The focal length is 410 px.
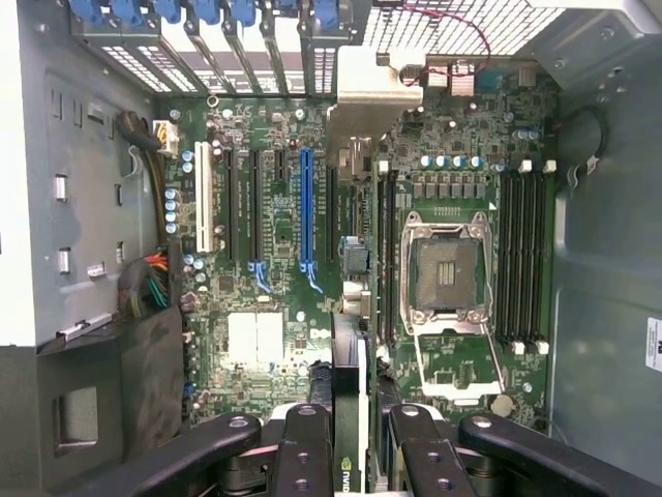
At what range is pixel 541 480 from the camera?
84mm

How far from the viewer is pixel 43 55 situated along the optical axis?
0.651ft

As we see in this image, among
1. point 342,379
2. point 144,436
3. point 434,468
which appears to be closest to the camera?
point 434,468

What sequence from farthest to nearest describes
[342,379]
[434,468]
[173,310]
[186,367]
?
[186,367], [173,310], [342,379], [434,468]

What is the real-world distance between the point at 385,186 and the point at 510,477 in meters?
0.262

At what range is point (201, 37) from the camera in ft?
0.732

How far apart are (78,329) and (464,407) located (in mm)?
299

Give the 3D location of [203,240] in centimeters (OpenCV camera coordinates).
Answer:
(-10.0, -1.0, 32.1)

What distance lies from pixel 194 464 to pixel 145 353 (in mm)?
192

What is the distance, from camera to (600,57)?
237mm

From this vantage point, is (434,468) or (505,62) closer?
(434,468)

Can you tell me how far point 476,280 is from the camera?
1.115 ft

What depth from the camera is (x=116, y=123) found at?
265 mm

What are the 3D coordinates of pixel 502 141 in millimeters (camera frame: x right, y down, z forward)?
(142, -92, 334)

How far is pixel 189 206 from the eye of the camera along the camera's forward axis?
0.331 meters

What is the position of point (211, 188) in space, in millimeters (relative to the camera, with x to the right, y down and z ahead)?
(-95, -52, 328)

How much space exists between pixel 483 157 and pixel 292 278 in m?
0.186

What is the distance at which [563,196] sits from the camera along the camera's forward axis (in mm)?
332

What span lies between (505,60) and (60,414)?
361 millimetres

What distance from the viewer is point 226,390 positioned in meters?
0.344

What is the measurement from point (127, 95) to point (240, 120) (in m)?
0.083

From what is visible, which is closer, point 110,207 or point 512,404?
point 110,207

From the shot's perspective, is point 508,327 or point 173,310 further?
point 508,327
